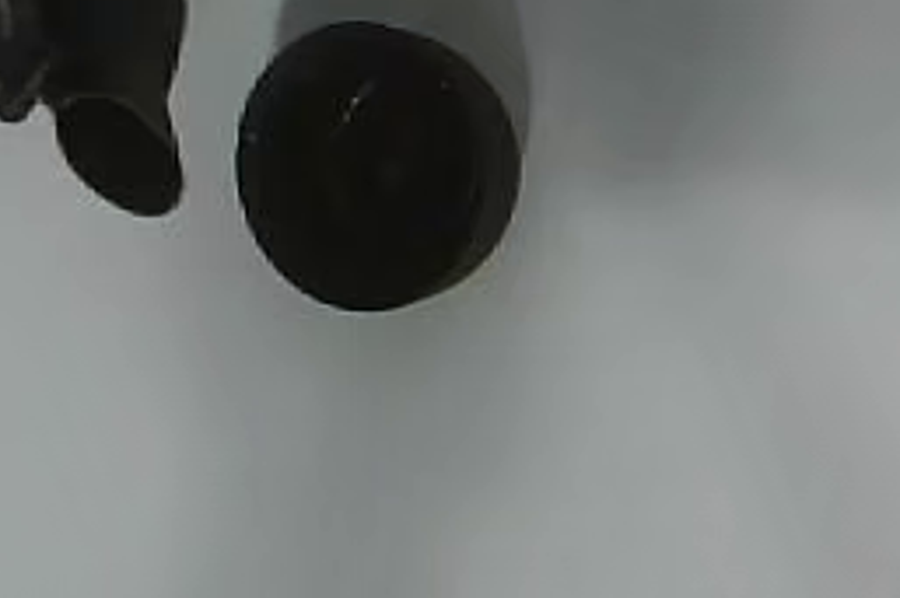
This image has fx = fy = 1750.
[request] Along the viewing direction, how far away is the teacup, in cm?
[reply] about 32.4 cm
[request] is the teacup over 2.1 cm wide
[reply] yes
